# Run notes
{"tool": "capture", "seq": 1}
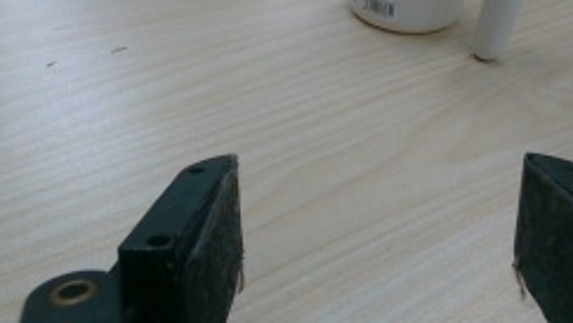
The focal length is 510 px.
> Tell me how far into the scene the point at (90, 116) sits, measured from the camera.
The camera is 23.2 centimeters from the point at (90, 116).
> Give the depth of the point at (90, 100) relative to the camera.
About 24.1 centimeters from the camera.
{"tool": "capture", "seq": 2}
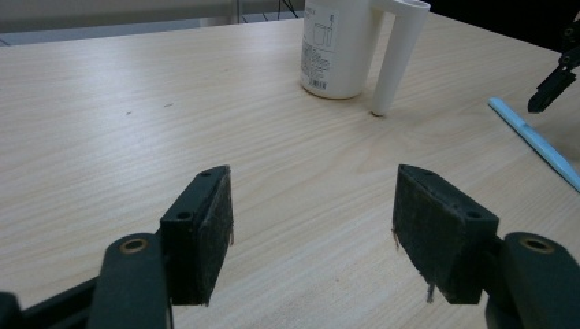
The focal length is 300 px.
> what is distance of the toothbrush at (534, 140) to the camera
Around 25.7 centimeters.
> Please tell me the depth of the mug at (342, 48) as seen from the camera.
Depth: 25.6 centimeters.
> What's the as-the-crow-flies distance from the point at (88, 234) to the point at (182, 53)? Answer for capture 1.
That's roughly 12.3 centimeters.
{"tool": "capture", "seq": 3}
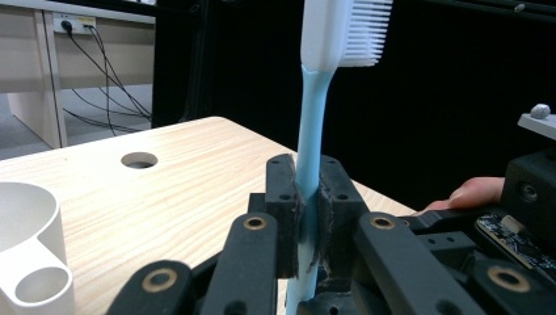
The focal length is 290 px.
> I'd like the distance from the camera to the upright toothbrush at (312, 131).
Approximately 8.3 centimeters.
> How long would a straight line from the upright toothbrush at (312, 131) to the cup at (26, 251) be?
About 15.8 centimeters.
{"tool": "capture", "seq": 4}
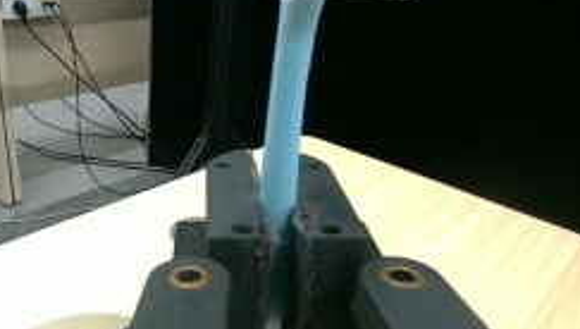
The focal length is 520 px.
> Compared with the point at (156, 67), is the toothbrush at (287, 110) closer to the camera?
yes
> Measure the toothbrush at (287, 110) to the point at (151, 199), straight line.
Around 38.5 centimeters.
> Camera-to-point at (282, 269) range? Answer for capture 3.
Looks like 8.1 centimeters.
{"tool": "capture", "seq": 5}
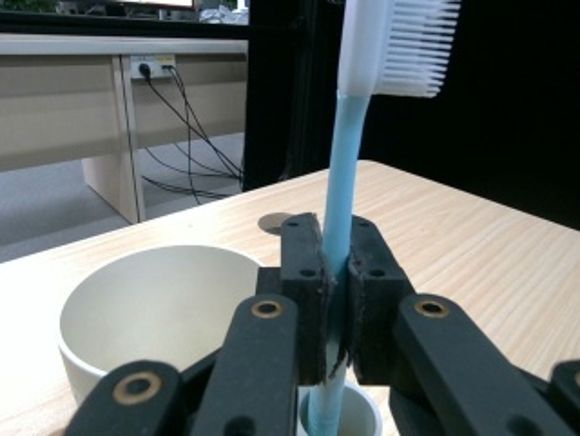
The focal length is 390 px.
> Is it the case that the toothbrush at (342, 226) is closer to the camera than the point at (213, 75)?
yes
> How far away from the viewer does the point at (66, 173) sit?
That's 190.9 centimeters.
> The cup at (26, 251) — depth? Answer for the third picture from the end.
Looks like 14.2 centimeters.
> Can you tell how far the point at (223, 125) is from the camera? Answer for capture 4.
Maybe 136.9 centimeters.
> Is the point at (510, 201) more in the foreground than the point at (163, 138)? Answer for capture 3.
yes
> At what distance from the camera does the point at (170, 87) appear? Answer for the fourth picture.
Close to 134.3 centimeters.
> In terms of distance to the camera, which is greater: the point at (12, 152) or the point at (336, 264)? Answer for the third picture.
The point at (12, 152).
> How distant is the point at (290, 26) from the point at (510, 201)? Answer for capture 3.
About 106.4 centimeters, straight-line.
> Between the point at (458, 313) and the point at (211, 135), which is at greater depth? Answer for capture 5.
It would be the point at (211, 135).
